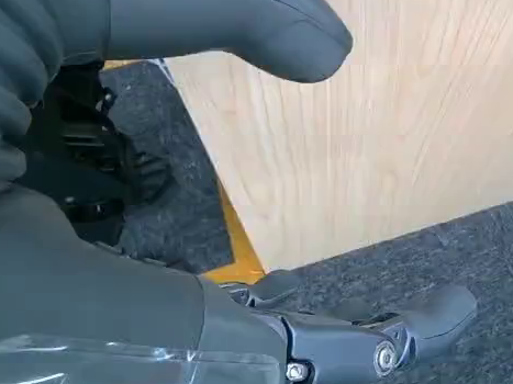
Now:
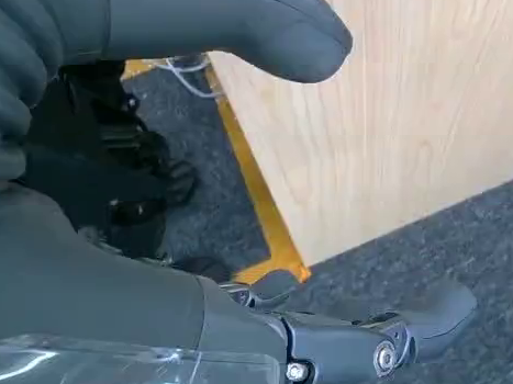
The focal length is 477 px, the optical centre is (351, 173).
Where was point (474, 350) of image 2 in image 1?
[423, 376]
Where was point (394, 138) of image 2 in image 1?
[359, 162]
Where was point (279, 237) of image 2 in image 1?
[242, 244]
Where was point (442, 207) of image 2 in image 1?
[408, 231]
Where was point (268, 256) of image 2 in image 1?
[232, 260]
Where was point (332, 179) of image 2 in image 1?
[295, 194]
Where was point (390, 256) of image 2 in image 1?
[351, 274]
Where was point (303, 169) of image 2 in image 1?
[265, 183]
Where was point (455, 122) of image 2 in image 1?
[421, 152]
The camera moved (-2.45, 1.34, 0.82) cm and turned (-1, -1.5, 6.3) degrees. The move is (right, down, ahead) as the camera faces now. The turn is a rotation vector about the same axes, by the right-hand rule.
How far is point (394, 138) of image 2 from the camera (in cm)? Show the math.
Match in image 1: (359, 162)
Lens distortion: small
With the camera's turn undone = (359, 162) rotated by (1, 1.5, -6.3) degrees = (370, 152)
Disparity in x = 370 - 394 = -24 px
Pixels from centre = 370 - 351 = 19 px
Depth = (focal length * move right - pixels from centre * move ahead) / disparity = (477 * (-2.45) - 19 * 0.82) / (-24) = (-1168.65 - 15.58) / (-24) = -1184.23 / (-24) = 49.3 cm
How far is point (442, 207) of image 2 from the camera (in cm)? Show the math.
Match in image 1: (408, 231)
Lens distortion: small
With the camera's turn undone = (408, 231) rotated by (1, 1.5, -6.3) degrees = (426, 215)
Disparity in x = 426 - 442 = -16 px
Pixels from centre = 426 - 351 = 75 px
Depth = (focal length * move right - pixels from centre * move ahead) / disparity = (477 * (-2.45) - 75 * 0.82) / (-16) = (-1168.65 - 61.5) / (-16) = -1230.15 / (-16) = 76.9 cm
